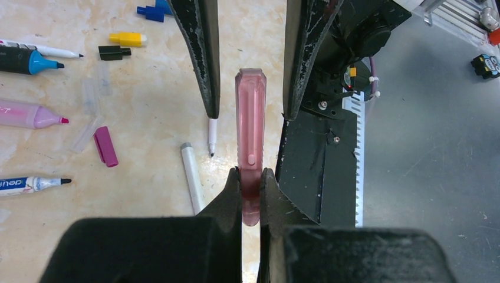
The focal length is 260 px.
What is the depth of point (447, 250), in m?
0.37
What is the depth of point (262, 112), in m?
0.12
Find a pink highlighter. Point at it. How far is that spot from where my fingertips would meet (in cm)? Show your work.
Where the fingertips would meet: at (254, 174), depth ≈ 14.9 cm
Pink highlighter: at (21, 114), depth ≈ 23.6 cm
Ahead = object depth − fingertip depth = 23.6 − 14.9 = 8.7 cm
Right of the fingertips ≈ -21.8 cm
Down from the fingertips ≈ -4.5 cm
Straight-line distance = √(ahead² + right² + down²) = √(8.7² + (-21.8)² + (-4.5)²) = 23.9 cm
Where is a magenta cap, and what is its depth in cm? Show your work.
Pixel: (101, 135)
Edge pixels: (99, 128), (111, 167)
Apparent size = √((111 − 99)² + (167 − 128)²) = 41 px
Actual size ≈ 4.2 cm
Depth = focal length × actual size ÷ apparent size = 260 × 4.2 ÷ 41 = 26.6 cm
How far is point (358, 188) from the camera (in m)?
0.35
